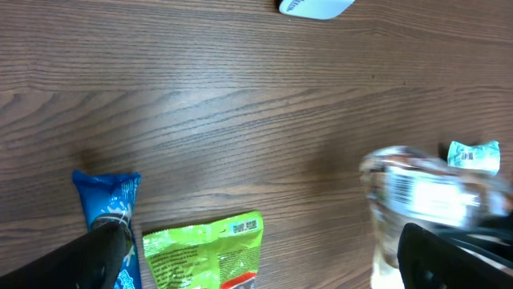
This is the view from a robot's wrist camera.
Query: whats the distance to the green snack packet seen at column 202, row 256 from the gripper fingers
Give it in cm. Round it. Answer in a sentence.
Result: From the end effector fingertips to the green snack packet seen at column 202, row 256 it is 24 cm.
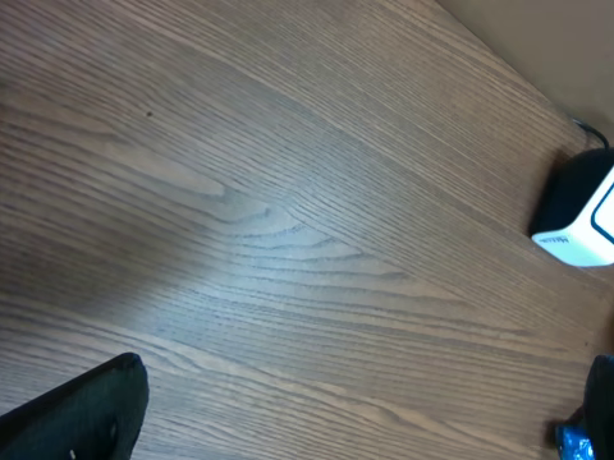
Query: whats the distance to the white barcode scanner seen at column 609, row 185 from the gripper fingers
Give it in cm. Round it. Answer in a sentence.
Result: From the end effector fingertips to the white barcode scanner seen at column 609, row 185 it is 41 cm.
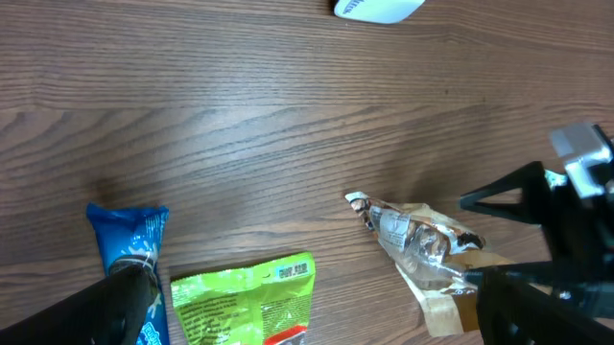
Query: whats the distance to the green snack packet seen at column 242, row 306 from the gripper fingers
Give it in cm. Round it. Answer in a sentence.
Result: From the end effector fingertips to the green snack packet seen at column 242, row 306 it is 24 cm.
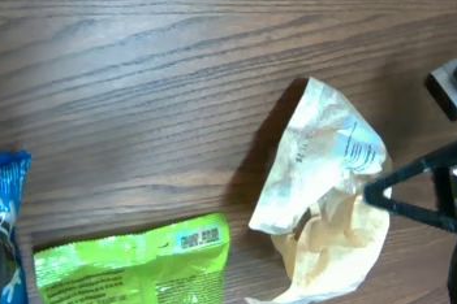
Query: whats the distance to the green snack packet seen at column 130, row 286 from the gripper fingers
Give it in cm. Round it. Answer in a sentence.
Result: From the end effector fingertips to the green snack packet seen at column 130, row 286 it is 24 cm.
